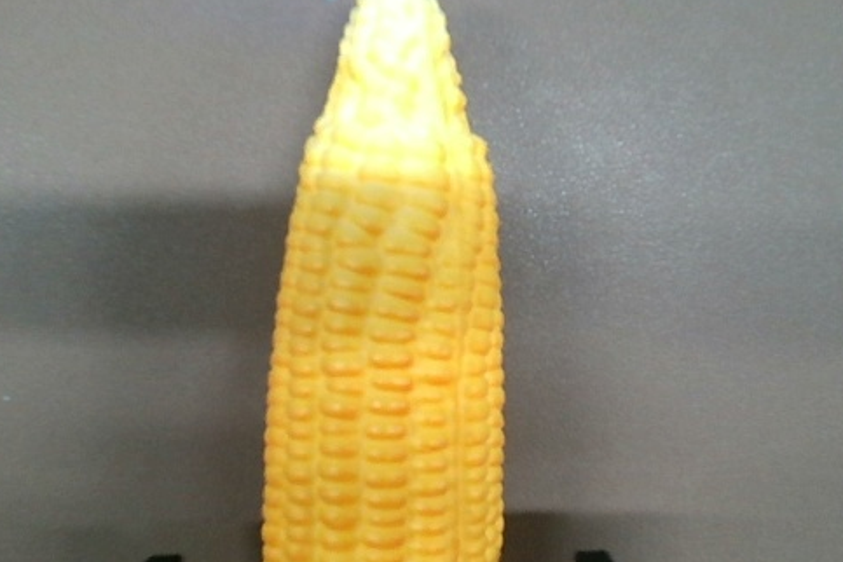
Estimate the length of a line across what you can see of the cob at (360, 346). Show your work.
Physical span ≈ 4.3 cm
Edges: (273, 346), (501, 346)
Span in the image = 501 - 273 = 228 px
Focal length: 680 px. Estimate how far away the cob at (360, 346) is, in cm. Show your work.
Depth = focal length · physical span / span in the image = 680 · 4.3 / 228 = 12.8 cm
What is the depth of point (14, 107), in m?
0.143
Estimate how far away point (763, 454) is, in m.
0.160
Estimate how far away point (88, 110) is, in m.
0.144
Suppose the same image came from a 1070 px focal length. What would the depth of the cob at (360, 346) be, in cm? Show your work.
Depth = focal length · physical span / span in the image = 1070 · 4.3 / 228 = 20.2 cm
